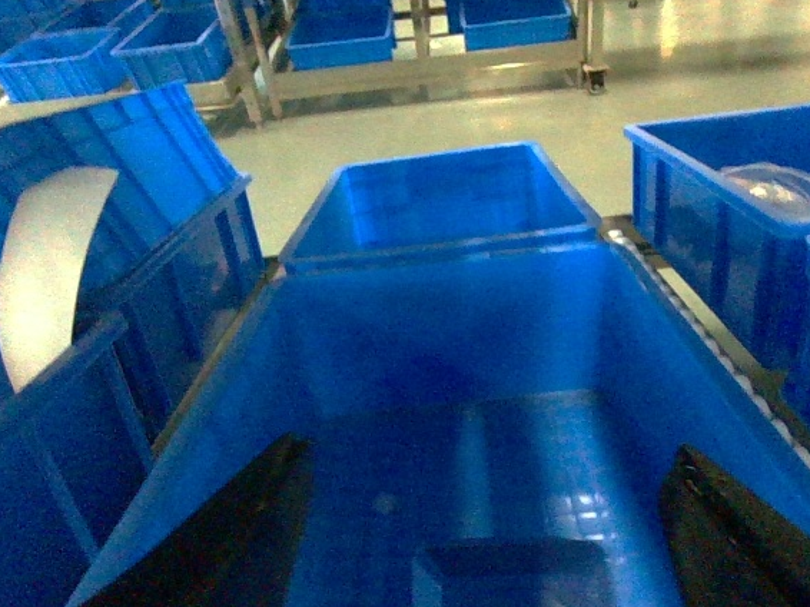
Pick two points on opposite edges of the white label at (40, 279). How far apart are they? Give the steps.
Physical span ~ 19.1 cm
Edges: (11, 385), (72, 167)
Apparent span = sqrt((72 - 11)**2 + (385 - 167)**2) = 226 px
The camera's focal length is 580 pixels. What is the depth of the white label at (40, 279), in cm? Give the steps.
Depth = focal length * physical span / apparent span = 580 * 19.1 / 226 = 49.0 cm
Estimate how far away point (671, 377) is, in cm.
38.3
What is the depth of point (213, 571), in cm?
7.0
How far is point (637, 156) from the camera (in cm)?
88.8
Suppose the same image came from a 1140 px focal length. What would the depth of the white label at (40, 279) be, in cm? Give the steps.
Depth = focal length * physical span / apparent span = 1140 * 19.1 / 226 = 96.3 cm
